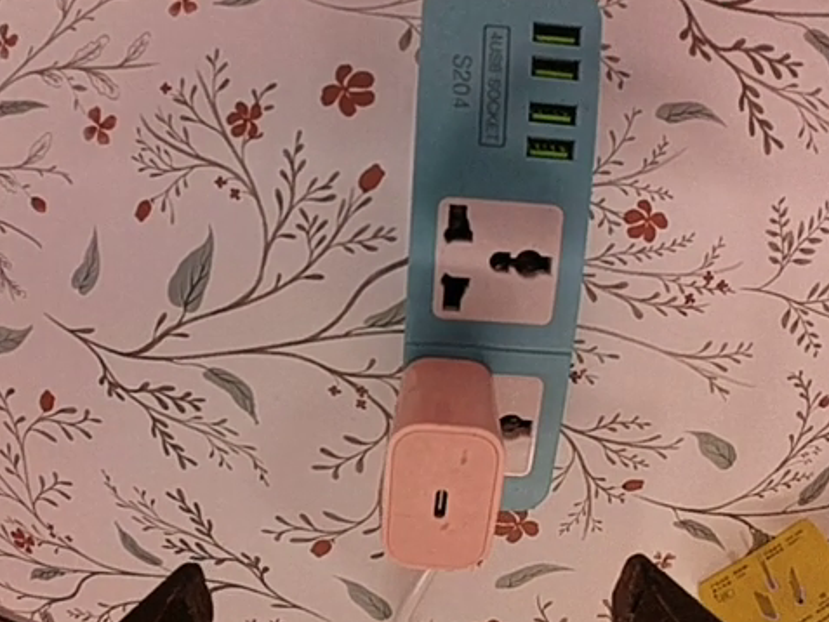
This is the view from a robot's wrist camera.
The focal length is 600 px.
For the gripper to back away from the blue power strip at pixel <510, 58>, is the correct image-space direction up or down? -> down
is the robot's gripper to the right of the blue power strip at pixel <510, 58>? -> nope
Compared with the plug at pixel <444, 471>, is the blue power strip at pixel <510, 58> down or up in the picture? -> up
